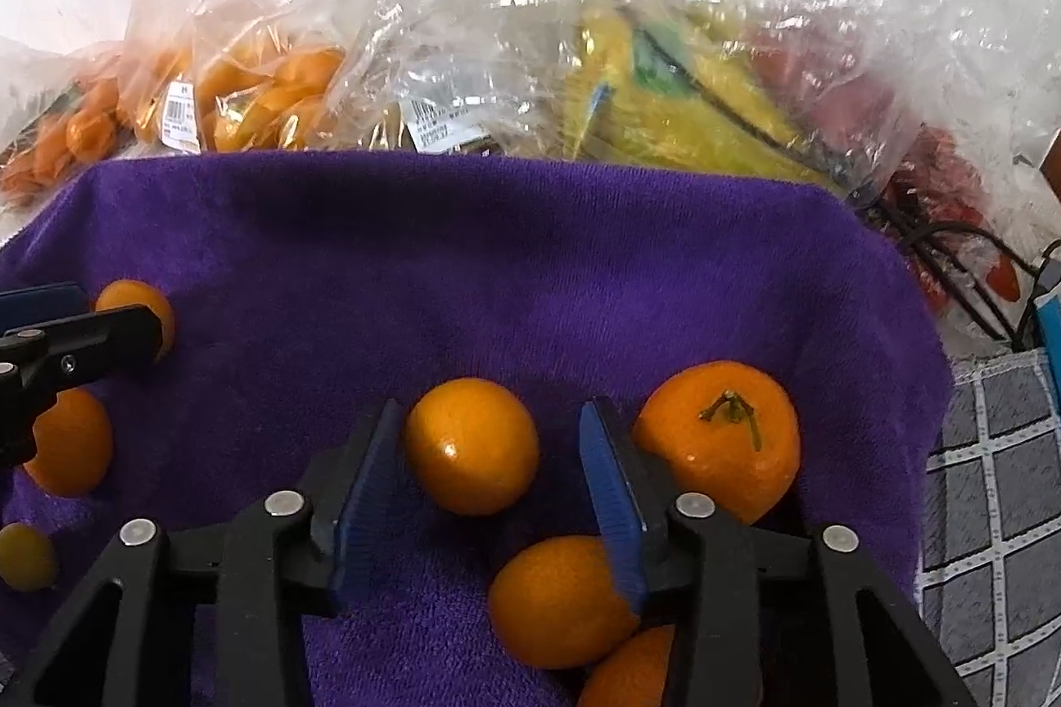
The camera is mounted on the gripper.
In the picture, would the purple cloth at pixel (x=327, y=286) be moved right or left to get to the large orange at pixel (x=723, y=423)?
Answer: right
Seen from the camera, does the large orange at pixel (x=723, y=423) have to move closer or farther to get over to the purple cloth at pixel (x=327, y=286)?
Answer: farther
Imagine the robot picked up the round orange at pixel (x=468, y=438) and placed it at the purple cloth at pixel (x=327, y=286). Would it have moved the object closer to the camera or farther from the camera?
Answer: farther
Horizontal position check: is the round orange at pixel (x=468, y=438) right or left of the large orange at pixel (x=723, y=423) in the image?
Answer: left
Based on the photo, is the round orange at pixel (x=468, y=438) too wide to grip with fingers that open to 70 millimetres?
Answer: no
Relative to where the round orange at pixel (x=468, y=438) is in the frame, is the purple cloth at pixel (x=327, y=286) up or down?
Answer: up
In this photo, would you say the large orange at pixel (x=723, y=423) is down or up from the purple cloth at pixel (x=327, y=286)?
Answer: down
